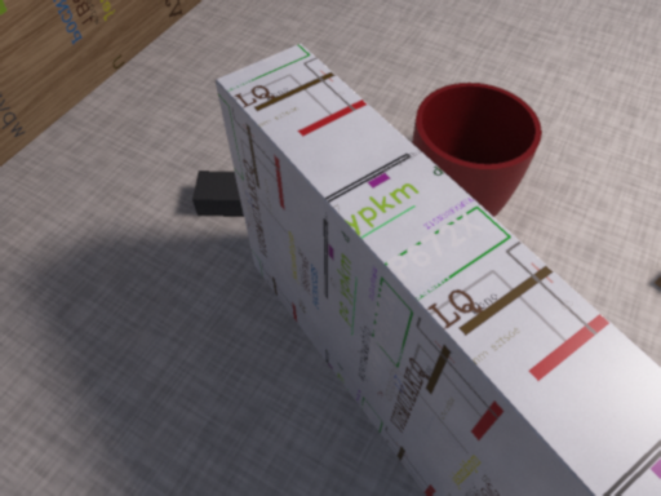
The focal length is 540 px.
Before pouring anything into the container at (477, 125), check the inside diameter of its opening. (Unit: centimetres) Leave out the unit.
7.9

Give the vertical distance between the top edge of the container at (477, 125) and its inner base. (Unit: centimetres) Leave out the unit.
6.8

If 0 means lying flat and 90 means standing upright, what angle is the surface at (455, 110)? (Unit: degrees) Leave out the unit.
88

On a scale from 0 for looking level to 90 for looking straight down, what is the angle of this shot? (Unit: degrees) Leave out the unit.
56

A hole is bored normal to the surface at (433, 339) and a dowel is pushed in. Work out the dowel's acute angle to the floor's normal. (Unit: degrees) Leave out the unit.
90

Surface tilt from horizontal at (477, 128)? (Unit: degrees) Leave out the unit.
85

